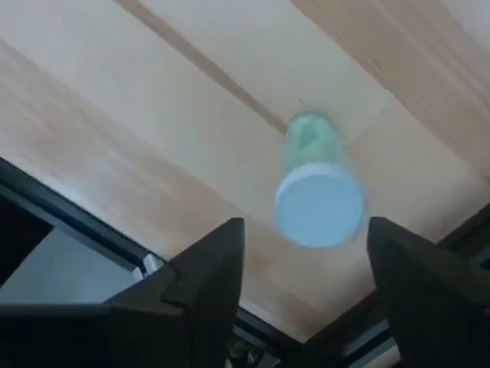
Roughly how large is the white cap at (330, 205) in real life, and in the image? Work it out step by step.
True span ~ 2.4 cm
Opposite edges: (276, 205), (364, 205)
Span in pixels = 364 - 276 = 88 px
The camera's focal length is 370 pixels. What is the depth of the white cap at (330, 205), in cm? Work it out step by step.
Distance = focal length * true span / span in pixels = 370 * 2.4 / 88 = 10.1 cm
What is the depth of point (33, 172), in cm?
17.5
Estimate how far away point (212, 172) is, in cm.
17.2
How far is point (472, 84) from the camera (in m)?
0.147
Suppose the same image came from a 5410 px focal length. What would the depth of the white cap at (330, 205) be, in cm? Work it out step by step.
Distance = focal length * true span / span in pixels = 5410 * 2.4 / 88 = 147.5 cm
